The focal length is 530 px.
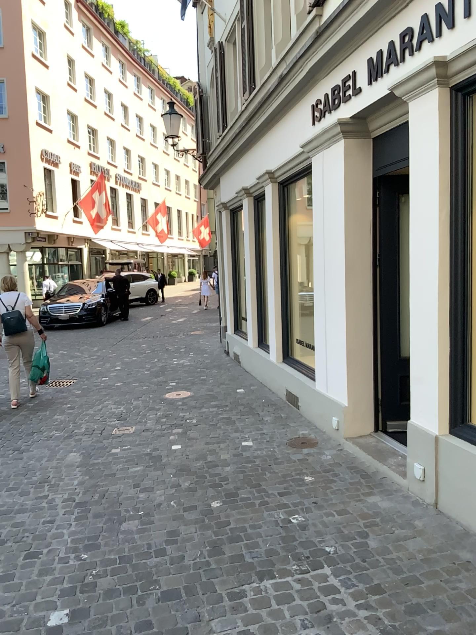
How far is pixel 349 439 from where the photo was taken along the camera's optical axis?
14.6 feet

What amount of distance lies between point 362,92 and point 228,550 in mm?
3216

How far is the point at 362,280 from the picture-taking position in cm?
439

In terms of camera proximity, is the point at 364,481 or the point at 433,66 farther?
the point at 364,481

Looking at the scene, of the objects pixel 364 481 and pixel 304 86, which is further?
pixel 304 86

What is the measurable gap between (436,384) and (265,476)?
4.76ft

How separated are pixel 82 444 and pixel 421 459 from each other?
3058 mm

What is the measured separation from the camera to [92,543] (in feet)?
10.2

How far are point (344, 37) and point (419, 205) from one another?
1612 millimetres

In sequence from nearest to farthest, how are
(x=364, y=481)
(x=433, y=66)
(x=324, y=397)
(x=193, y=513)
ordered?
(x=433, y=66)
(x=193, y=513)
(x=364, y=481)
(x=324, y=397)

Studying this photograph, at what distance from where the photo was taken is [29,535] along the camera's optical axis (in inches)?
128

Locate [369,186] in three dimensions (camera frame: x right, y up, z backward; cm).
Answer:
(107, 106, -433)

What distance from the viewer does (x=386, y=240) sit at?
4477mm

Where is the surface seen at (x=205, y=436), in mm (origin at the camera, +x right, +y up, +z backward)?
(-306, -1114, -4871)

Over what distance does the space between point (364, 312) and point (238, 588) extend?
251 centimetres

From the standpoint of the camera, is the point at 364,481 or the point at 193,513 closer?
the point at 193,513

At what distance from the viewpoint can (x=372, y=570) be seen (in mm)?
2658

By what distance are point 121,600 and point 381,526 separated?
1.51 metres

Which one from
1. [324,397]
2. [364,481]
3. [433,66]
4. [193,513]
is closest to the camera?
[433,66]

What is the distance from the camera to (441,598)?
242cm

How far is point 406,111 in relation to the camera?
3455 millimetres

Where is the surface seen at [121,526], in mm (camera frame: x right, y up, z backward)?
(-732, -1308, -3291)

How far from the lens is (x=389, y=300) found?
4.51 meters
